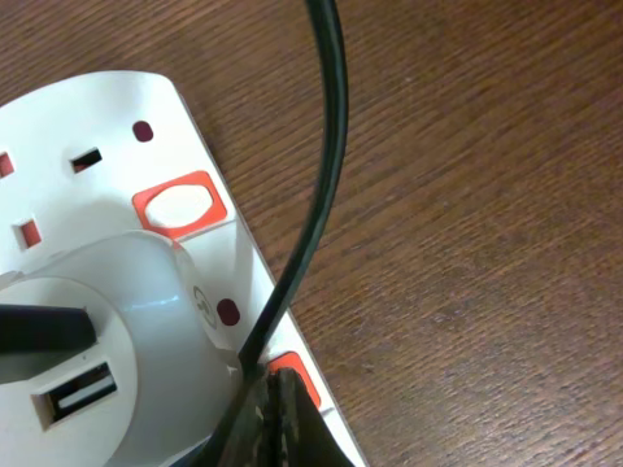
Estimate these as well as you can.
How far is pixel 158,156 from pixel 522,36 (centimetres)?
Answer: Approximately 12 centimetres.
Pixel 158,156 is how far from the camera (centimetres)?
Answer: Approximately 12 centimetres.
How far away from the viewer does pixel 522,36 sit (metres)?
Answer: Approximately 0.15 metres.
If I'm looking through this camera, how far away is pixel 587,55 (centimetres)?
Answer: Approximately 14 centimetres.
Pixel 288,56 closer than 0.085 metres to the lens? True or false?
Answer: False.
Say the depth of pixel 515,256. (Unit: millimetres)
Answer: Approximately 133 millimetres.
